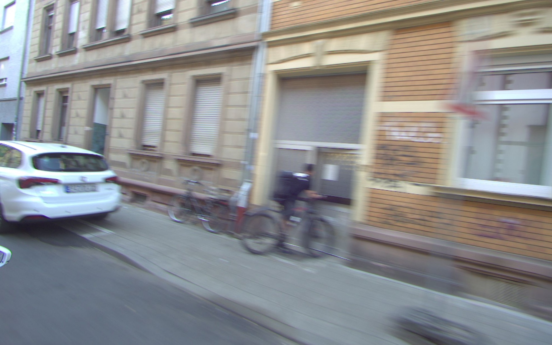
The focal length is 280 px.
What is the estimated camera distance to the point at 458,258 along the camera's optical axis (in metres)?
4.14

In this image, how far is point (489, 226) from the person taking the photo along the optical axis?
159 inches

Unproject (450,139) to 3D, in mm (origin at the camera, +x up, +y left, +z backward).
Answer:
(601, -2647, -4327)

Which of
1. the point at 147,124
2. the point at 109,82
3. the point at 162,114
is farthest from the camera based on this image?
the point at 109,82

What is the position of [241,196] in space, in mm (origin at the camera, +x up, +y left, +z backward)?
(-338, 761, -6091)

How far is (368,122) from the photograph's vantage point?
495 centimetres

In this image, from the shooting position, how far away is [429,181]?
4.45m

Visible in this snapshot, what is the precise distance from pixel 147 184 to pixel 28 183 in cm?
332

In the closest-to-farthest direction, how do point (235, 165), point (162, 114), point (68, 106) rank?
point (235, 165) → point (162, 114) → point (68, 106)

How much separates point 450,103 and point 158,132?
25.0 feet

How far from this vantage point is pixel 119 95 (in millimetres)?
8946

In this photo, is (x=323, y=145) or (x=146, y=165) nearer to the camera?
(x=323, y=145)

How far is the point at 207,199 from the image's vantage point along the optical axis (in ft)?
21.0

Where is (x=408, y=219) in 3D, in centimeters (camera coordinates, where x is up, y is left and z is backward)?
(-61, -213, -459)

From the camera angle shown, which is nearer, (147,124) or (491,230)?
(491,230)

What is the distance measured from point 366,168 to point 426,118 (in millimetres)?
1181

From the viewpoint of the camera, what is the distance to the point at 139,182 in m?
8.02

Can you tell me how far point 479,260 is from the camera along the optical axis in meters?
4.00

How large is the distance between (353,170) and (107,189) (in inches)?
183

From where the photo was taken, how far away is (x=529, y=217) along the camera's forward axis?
3851 mm

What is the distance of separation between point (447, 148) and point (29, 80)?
15855 millimetres

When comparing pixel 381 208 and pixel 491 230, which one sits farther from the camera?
pixel 381 208

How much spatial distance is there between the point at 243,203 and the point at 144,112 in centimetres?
475
